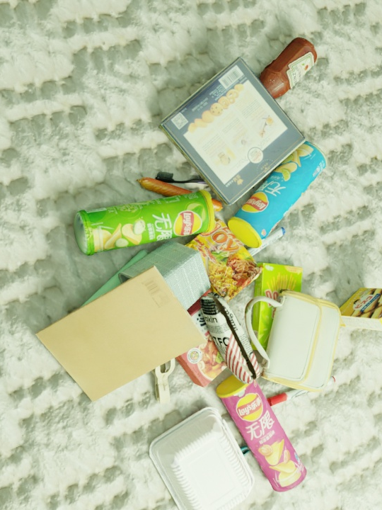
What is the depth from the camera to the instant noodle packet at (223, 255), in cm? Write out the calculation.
Edge pixels: (199, 233), (243, 288)
Physical size across the view ≈ 11.9 cm
Size in the image = √((243 − 199)² + (288 − 233)²) = 70 px
Focal length ≈ 650 px
Depth = focal length × physical size ÷ size in the image = 650 × 11.9 ÷ 70 = 110.5 cm
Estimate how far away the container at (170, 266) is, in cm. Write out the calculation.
Edge pixels: (119, 273), (210, 288)
Physical size across the view ≈ 14.6 cm
Size in the image = √((210 − 119)² + (288 − 273)²) = 92 px
Depth = focal length × physical size ÷ size in the image = 650 × 14.6 ÷ 92 = 103.2 cm
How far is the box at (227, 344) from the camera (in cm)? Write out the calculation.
Edge pixels: (208, 295), (252, 382)
Physical size across the view ≈ 15.9 cm
Size in the image = √((252 − 208)² + (382 − 295)²) = 97 px
Depth = focal length × physical size ÷ size in the image = 650 × 15.9 ÷ 97 = 106.5 cm
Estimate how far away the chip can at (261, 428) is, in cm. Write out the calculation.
Edge pixels: (232, 382), (294, 487)
Physical size across the view ≈ 21.2 cm
Size in the image = √((294 − 232)² + (487 − 382)²) = 122 px
Depth = focal length × physical size ÷ size in the image = 650 × 21.2 ÷ 122 = 113.0 cm
